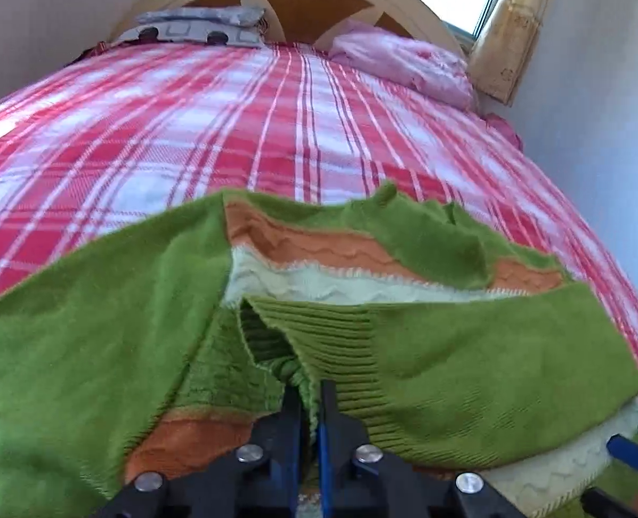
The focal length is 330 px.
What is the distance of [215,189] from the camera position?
241 mm

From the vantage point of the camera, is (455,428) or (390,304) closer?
(455,428)

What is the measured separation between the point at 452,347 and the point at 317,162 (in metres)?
0.221

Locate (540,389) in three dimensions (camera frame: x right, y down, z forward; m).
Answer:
(0.142, 0.076, 0.160)

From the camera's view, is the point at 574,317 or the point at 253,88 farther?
the point at 253,88

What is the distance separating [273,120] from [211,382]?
1.155 feet

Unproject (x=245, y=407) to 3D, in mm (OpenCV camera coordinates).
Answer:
(-30, 59, 120)

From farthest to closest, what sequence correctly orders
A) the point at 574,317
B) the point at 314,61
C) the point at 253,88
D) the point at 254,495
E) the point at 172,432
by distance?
1. the point at 314,61
2. the point at 253,88
3. the point at 574,317
4. the point at 172,432
5. the point at 254,495

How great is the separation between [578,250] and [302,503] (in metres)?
0.544

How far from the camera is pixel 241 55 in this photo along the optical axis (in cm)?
82.2

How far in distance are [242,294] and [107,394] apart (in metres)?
0.074

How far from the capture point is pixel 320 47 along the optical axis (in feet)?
4.317

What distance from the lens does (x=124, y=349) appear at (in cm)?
12.6

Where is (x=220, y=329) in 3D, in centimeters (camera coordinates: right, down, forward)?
(-4.4, 3.1, 14.0)

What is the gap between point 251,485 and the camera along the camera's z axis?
0.205ft

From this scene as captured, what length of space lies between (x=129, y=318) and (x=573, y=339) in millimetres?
328

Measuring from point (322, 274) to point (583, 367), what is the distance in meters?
0.228

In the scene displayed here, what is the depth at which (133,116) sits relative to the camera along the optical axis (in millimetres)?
322

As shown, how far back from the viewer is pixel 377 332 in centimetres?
15.8

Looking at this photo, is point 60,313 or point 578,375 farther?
point 578,375

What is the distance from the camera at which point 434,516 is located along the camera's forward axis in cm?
5.6

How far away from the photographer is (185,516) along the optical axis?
0.176ft

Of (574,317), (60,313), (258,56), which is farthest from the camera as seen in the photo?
(258,56)
